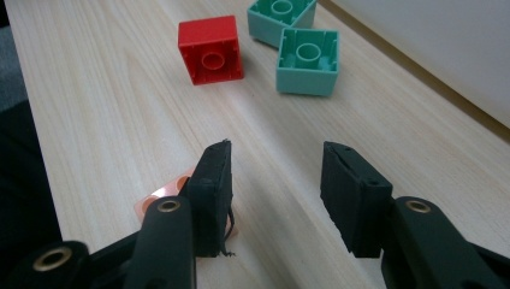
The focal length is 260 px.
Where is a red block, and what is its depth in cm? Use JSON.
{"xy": [207, 35], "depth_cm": 13.8}
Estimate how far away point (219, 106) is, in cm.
15.4
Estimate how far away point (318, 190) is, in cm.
12.7
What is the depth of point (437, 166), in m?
0.129
